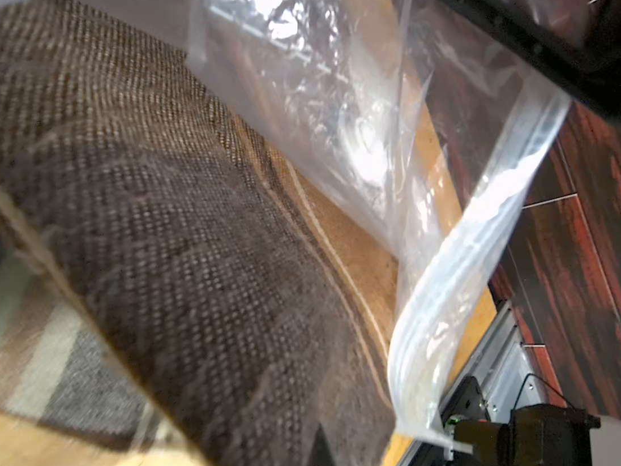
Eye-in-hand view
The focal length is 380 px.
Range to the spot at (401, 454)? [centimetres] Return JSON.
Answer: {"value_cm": 41.4}
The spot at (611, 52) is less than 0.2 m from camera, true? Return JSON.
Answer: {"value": true}
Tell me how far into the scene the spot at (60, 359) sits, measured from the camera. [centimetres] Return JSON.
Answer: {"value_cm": 19.3}
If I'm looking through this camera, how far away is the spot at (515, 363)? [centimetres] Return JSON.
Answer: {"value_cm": 66.3}
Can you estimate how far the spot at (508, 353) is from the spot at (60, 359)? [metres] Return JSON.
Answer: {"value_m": 0.656}
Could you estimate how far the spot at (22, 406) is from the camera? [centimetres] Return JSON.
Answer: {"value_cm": 18.5}
